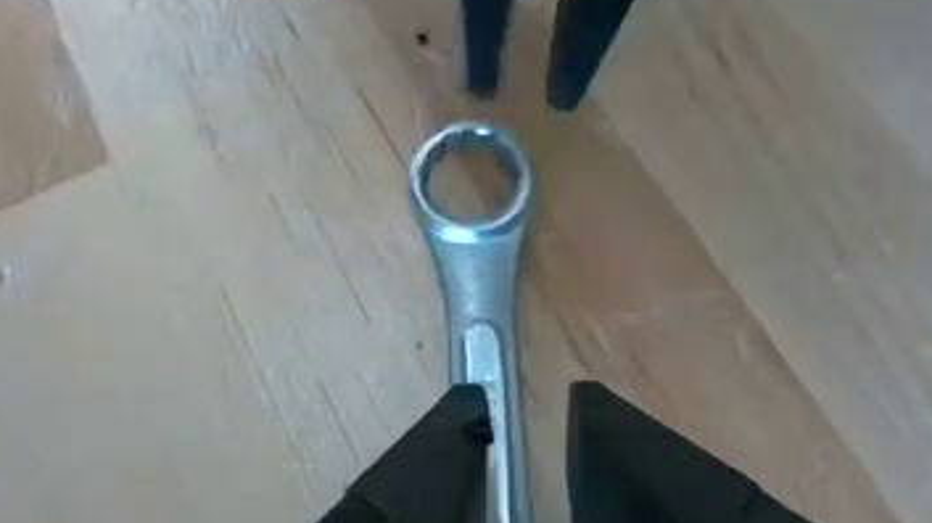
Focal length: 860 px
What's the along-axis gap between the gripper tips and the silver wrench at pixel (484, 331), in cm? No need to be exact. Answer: 3
